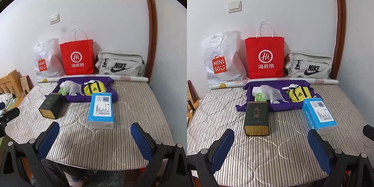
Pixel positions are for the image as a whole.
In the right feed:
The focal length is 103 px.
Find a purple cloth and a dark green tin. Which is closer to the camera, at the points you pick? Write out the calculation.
Purple cloth: pixel (281, 106), depth ≈ 42.3 cm
Dark green tin: pixel (256, 119), depth ≈ 32.3 cm
Compare the depths: 32.3 < 42.3
Answer: dark green tin
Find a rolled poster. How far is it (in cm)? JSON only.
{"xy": [317, 81], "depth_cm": 61.5}
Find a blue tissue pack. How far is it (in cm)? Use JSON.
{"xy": [319, 115], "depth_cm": 33.8}
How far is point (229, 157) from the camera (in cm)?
27.4
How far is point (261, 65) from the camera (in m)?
0.601
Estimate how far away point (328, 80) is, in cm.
62.4
